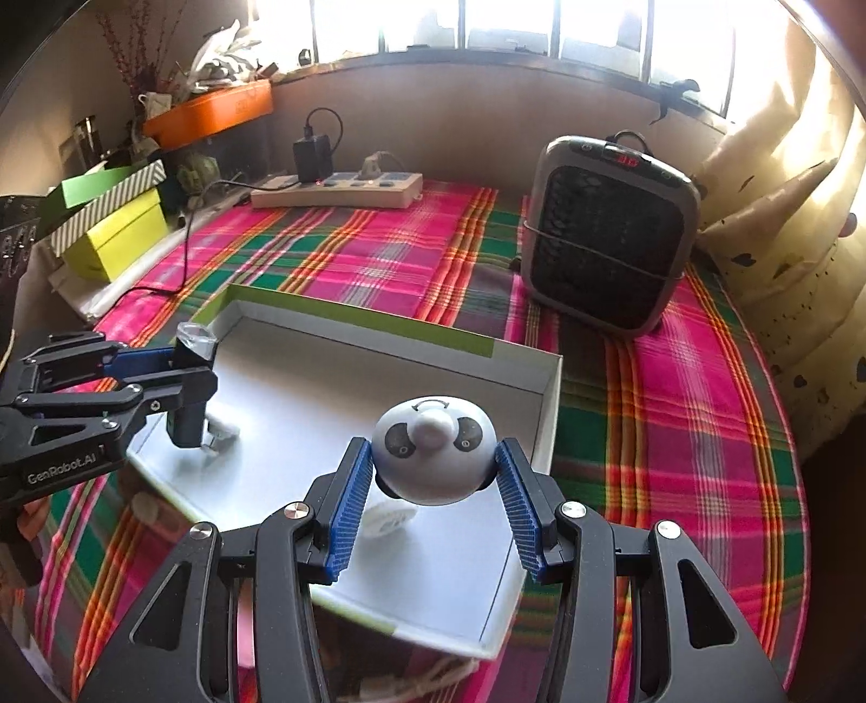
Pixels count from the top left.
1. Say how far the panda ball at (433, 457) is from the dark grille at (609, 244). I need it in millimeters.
About 172 mm
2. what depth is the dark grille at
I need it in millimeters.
About 181 mm
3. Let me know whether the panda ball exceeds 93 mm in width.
Nope
